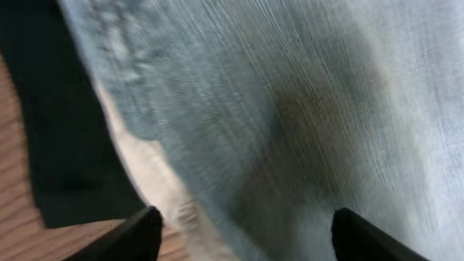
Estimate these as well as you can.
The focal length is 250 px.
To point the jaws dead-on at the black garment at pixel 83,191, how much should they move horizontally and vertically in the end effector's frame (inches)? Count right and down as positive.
-4.3, 1.4
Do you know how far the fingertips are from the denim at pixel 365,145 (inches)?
2.6
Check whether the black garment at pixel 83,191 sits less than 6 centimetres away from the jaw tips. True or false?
False
